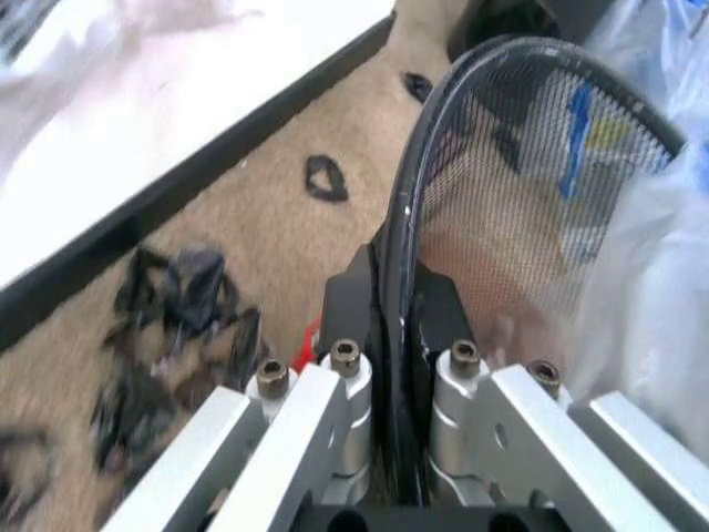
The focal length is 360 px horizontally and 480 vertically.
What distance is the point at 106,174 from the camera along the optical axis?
0.979ft

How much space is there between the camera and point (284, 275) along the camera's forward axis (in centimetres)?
43.8

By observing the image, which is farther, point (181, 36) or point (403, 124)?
point (403, 124)

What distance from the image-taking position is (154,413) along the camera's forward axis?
12.87 inches

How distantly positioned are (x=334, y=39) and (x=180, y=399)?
0.410 metres

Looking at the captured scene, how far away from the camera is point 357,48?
60.1 centimetres

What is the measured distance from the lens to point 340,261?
0.478 metres

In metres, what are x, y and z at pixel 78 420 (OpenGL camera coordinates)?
(-0.236, -0.098, -0.304)

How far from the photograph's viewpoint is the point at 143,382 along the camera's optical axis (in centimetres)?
33.2

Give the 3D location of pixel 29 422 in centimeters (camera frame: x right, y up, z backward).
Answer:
(-26.5, -9.5, -29.1)

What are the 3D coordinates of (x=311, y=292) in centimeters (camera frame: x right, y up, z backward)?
(-5.1, -2.2, -44.4)

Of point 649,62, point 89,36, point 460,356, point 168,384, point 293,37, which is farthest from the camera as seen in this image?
point 649,62

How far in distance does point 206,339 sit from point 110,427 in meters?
0.099

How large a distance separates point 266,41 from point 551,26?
53.2 cm

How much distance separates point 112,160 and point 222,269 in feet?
0.455

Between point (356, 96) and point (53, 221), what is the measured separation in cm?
45.3

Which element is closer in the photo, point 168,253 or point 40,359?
point 40,359

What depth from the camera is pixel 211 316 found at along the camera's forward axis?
1.259 feet

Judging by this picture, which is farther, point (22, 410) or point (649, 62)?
point (649, 62)

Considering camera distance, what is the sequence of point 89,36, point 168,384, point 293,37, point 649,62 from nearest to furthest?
point 89,36 → point 168,384 → point 293,37 → point 649,62

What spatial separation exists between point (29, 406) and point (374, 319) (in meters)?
0.343

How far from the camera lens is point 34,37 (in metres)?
0.173

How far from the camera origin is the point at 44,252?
0.936 feet
